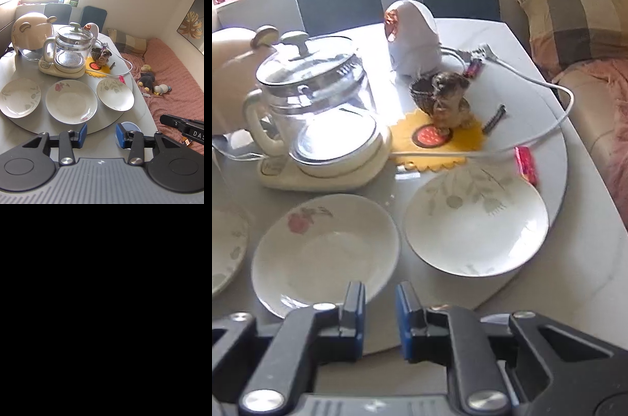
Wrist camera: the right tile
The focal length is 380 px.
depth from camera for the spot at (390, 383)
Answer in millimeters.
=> About 396 mm.
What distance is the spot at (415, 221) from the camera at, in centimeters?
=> It's 49.2 cm away.
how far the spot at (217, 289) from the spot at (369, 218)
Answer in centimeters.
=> Just about 22.8 cm.
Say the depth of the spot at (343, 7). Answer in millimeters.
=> About 1376 mm from the camera.
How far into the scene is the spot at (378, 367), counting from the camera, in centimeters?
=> About 40.9 cm.
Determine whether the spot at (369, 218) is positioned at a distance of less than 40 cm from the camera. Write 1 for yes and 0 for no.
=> 0
